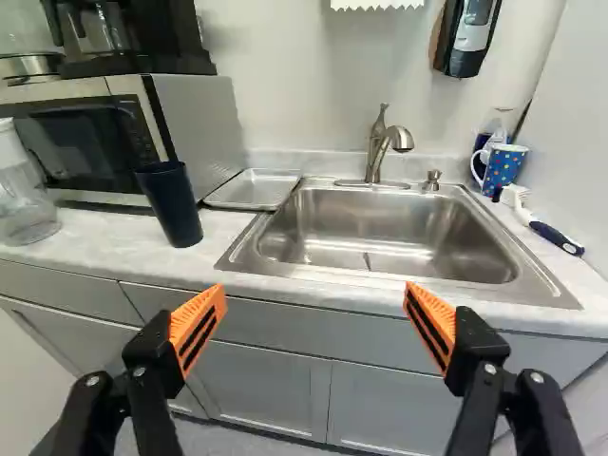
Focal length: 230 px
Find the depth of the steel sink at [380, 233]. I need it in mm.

806 millimetres

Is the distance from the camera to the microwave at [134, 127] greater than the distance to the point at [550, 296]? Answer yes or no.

Yes

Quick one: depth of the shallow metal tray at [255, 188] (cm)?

77 centimetres

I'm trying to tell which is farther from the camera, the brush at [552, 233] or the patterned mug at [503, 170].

The patterned mug

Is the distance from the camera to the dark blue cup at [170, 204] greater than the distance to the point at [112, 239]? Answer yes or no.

No

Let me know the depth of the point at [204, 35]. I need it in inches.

28 inches

